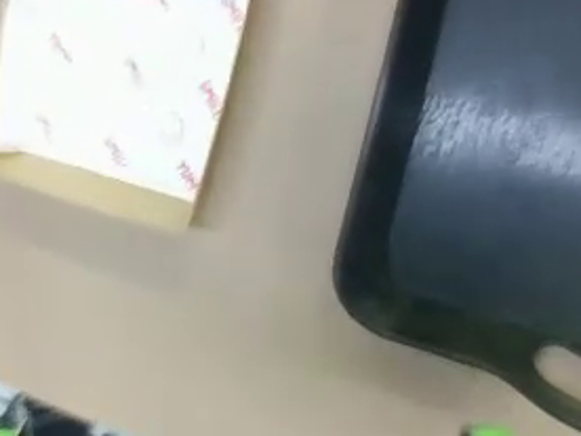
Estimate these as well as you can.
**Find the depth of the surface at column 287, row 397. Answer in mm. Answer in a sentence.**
The surface at column 287, row 397 lies at roughly 383 mm from the camera.

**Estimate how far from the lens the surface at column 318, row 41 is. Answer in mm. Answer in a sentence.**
Relative to the camera, the surface at column 318, row 41 sits at a depth of 363 mm.

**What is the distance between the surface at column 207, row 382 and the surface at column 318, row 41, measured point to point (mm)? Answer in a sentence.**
The Euclidean distance from the surface at column 207, row 382 to the surface at column 318, row 41 measures 183 mm.

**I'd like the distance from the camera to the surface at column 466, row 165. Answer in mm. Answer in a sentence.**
The surface at column 466, row 165 sits 346 mm from the camera.

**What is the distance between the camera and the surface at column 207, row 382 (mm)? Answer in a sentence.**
The distance between the lens and the surface at column 207, row 382 is 392 mm.

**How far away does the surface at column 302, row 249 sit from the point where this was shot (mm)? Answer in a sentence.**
In this image, the depth of the surface at column 302, row 249 is roughly 374 mm.

